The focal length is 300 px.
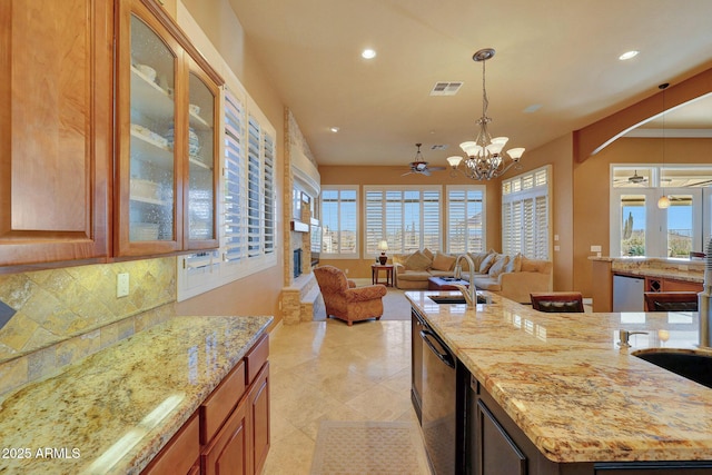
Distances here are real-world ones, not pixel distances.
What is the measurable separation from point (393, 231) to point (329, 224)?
180 centimetres

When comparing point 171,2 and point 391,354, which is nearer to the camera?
point 171,2

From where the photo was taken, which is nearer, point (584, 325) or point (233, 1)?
point (584, 325)

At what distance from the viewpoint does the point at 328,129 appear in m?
5.63

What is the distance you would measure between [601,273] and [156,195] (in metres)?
5.39

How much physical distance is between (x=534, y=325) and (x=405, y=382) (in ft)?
5.30

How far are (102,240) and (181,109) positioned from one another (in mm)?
745

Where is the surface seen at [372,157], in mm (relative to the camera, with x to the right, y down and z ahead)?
(412, -2045, 7562)

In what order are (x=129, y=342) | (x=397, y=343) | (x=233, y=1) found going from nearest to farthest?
(x=129, y=342)
(x=233, y=1)
(x=397, y=343)

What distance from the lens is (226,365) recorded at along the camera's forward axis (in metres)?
1.11

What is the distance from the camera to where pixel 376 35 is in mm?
2973

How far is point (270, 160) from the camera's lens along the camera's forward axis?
12.4ft

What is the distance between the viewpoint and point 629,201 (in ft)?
19.5

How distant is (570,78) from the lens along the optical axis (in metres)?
3.82

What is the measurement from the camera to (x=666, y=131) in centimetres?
580

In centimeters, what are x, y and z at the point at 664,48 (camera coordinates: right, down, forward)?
(333, -204, 320)

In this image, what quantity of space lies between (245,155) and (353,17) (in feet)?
5.34

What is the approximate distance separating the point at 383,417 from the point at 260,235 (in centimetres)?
224

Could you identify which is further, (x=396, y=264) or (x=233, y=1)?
(x=396, y=264)

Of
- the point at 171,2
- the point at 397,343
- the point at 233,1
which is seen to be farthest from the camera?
the point at 397,343

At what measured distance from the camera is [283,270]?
14.8 ft

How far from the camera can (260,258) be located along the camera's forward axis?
11.2ft

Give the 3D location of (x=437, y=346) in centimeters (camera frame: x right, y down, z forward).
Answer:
(40, 53, 144)
